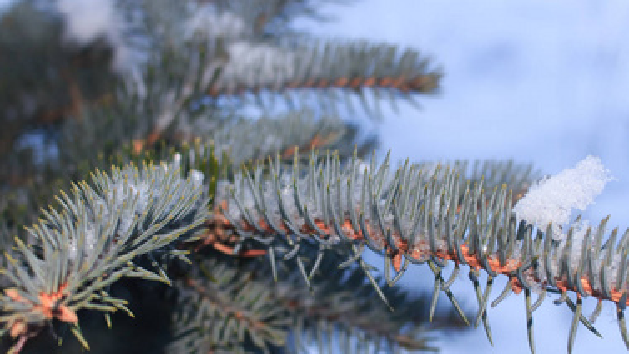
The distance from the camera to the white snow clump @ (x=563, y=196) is 10.2 inches.
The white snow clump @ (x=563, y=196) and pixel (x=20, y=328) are 5.8 inches apart.
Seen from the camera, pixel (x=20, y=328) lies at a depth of 9.1 inches.
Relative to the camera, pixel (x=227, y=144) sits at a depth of 13.0 inches.
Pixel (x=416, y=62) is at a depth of 15.2 inches.
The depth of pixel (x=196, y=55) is 14.9 inches.
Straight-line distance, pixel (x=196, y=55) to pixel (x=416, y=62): 3.6 inches.
